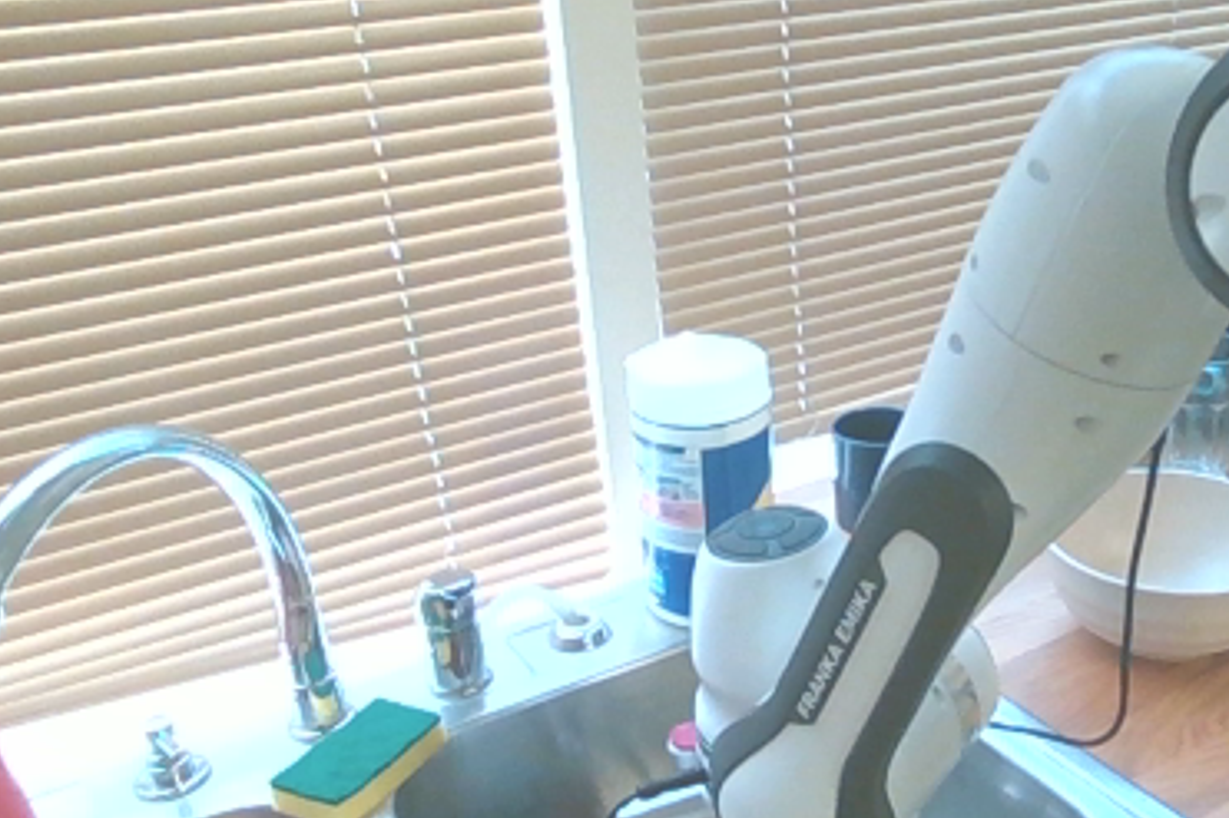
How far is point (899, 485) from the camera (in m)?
0.549
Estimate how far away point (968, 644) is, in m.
0.697
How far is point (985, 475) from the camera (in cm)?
53.5
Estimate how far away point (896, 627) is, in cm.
56.4
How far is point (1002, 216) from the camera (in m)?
0.533
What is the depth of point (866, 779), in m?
0.595
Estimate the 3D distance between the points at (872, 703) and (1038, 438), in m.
0.141
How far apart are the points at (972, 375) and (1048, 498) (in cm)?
6.0
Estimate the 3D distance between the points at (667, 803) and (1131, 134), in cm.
48.3
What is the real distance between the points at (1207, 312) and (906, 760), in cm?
26.0
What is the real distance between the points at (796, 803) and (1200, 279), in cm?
29.6
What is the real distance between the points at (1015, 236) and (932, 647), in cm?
17.6
